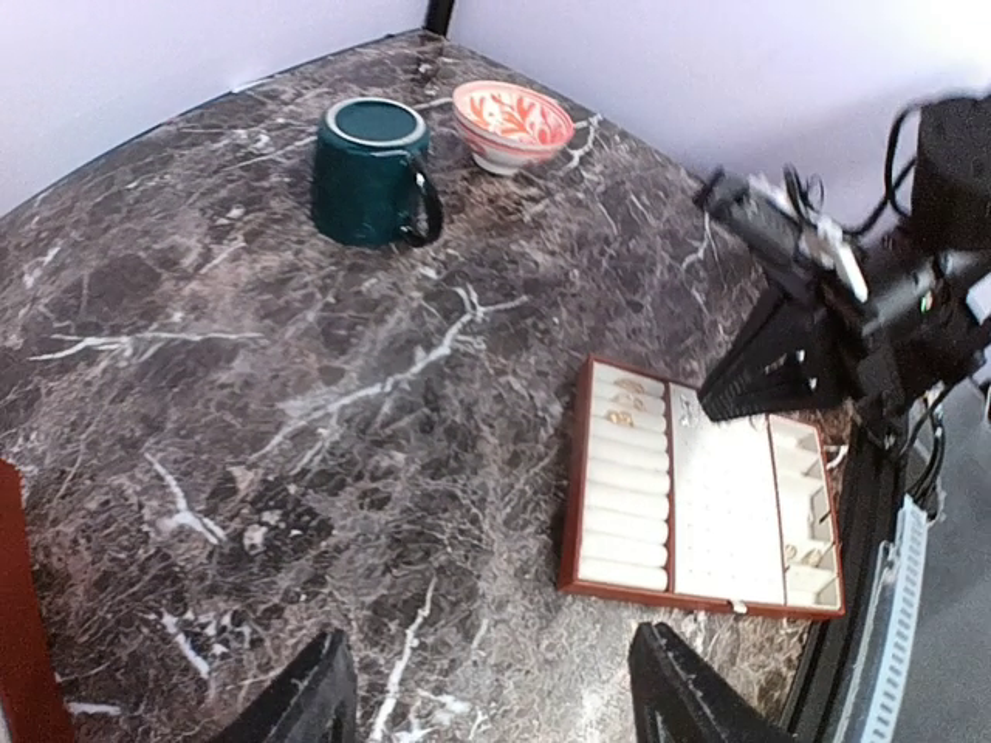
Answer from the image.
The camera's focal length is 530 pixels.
**For the longest reach from an image edge to the wooden box at 697,511, should the arm enter from the left or right edge?**
left

**Would a small pan to the right move the wooden box at 697,511 closer to the edge of the picture?**
no

